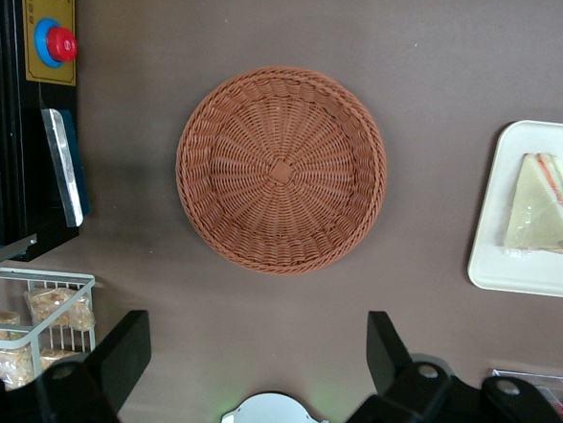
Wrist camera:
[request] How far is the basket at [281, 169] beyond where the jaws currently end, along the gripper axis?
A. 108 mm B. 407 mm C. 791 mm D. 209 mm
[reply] B
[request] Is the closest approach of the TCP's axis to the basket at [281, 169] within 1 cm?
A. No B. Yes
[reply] A
